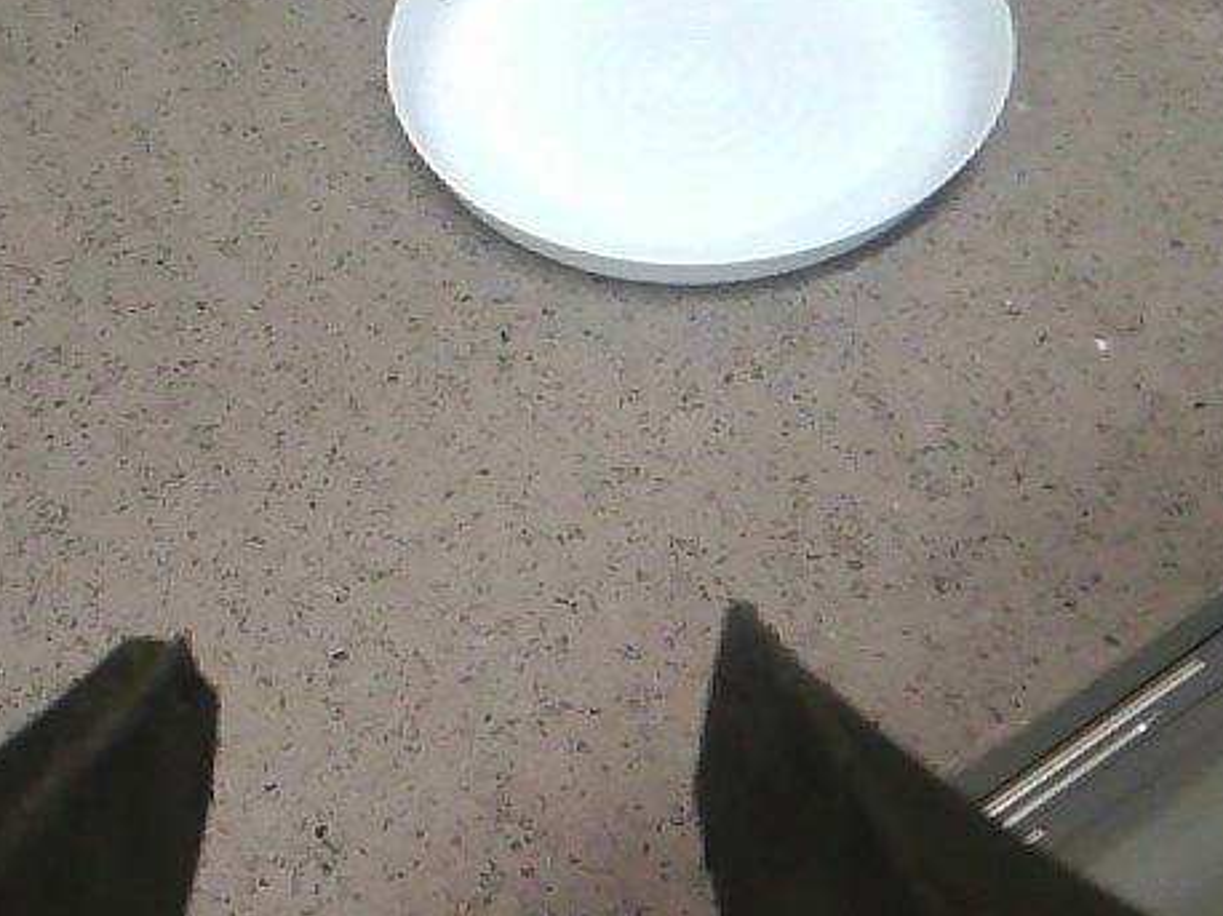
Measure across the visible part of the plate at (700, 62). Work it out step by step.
Real size ≈ 18.1 cm
Opposite edges: (388, 69), (1013, 69)
Size in pixels = 1013 − 388 = 625 px
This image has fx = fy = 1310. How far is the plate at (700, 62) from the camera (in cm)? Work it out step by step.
Depth = focal length × real size / size in pixels = 1310 × 18.1 / 625 = 37.9 cm
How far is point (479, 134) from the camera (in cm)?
39.6
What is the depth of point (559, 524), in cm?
32.8
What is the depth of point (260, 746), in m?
0.304
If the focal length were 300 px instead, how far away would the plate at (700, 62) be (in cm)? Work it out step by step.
Depth = focal length × real size / size in pixels = 300 × 18.1 / 625 = 8.7 cm
